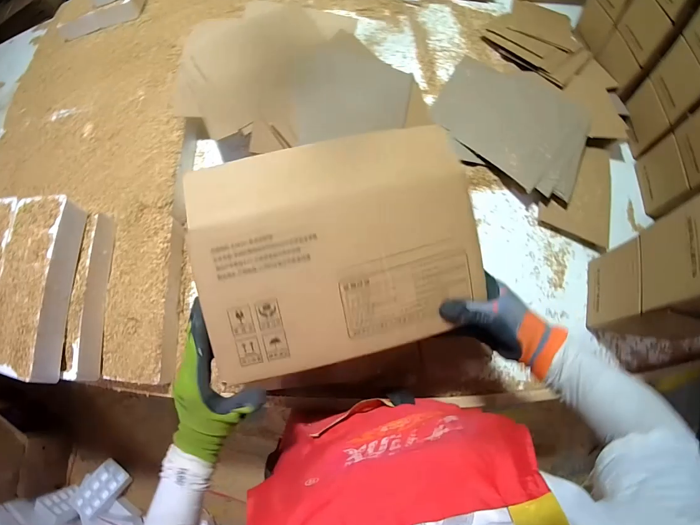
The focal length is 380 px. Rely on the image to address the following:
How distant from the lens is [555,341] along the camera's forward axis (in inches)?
14.33

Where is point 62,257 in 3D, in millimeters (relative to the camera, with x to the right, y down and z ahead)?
(-440, -9, 469)

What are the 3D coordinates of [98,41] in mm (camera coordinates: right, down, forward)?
(-651, -620, 743)

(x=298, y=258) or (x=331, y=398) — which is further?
(x=331, y=398)

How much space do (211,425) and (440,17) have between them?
3.424ft

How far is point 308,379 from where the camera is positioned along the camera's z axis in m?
0.582

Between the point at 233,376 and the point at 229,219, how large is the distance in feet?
0.526

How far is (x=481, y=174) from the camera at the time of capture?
713 mm

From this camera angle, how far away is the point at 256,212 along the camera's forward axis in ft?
1.191

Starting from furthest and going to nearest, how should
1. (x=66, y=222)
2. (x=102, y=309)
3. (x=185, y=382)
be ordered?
(x=102, y=309) > (x=66, y=222) > (x=185, y=382)

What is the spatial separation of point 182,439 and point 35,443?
130.1cm

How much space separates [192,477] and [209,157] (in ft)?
1.975

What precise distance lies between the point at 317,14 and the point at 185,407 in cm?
74.0

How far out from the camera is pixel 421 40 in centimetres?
82.4

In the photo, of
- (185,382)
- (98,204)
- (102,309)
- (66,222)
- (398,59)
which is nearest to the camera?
(185,382)

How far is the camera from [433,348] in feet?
1.975

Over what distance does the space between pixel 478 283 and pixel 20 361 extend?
2.044ft

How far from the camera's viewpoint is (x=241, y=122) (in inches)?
25.43

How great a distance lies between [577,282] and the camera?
2.232 ft

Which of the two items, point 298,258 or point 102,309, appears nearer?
point 298,258

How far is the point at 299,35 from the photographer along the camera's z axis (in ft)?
2.146

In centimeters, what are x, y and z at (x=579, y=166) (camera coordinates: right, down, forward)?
(49.9, -19.9, 69.2)
